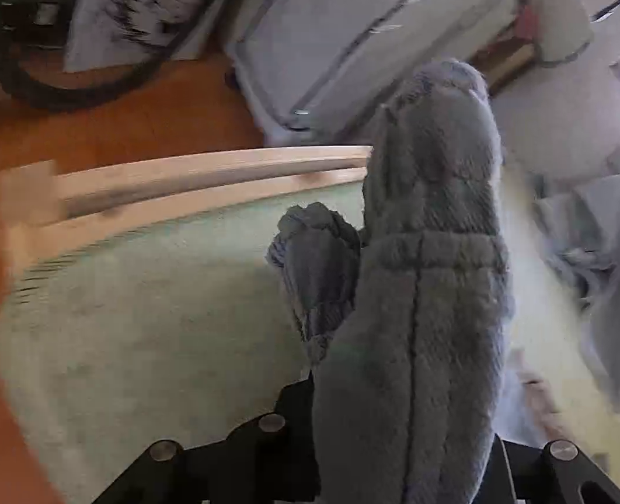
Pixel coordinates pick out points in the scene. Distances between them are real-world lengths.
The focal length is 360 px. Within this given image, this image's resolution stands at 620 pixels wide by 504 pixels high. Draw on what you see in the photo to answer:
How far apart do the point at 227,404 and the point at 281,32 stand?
831 mm

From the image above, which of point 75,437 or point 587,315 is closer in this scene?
point 75,437

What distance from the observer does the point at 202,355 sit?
0.209 m

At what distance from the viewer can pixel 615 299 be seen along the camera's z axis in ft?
2.436

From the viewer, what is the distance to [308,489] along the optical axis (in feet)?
0.210

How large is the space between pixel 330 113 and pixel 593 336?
0.867m

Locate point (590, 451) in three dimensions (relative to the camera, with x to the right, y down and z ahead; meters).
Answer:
(0.521, 0.386, 0.449)

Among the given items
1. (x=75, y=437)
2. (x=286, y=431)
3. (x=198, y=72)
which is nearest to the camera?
(x=286, y=431)

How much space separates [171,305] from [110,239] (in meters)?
0.060

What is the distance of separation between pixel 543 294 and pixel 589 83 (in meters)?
0.959

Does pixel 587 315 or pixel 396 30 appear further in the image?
pixel 587 315

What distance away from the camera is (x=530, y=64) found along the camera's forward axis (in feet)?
3.114

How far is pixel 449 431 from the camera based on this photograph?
52 mm

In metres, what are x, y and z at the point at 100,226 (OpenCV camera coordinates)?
(-0.141, -0.017, 0.210)

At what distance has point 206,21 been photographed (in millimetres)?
857

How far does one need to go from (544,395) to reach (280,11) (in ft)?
3.185

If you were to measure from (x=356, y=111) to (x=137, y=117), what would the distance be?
0.531 metres

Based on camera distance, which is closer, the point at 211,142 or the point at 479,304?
the point at 479,304

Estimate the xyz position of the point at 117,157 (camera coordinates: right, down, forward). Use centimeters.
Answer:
(-42.1, -20.2, 68.0)

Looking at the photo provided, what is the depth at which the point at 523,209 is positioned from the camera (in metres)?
0.793

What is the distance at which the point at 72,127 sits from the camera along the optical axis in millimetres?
637

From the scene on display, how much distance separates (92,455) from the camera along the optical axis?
14.3 cm

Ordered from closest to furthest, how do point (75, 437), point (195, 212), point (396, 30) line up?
point (75, 437), point (195, 212), point (396, 30)
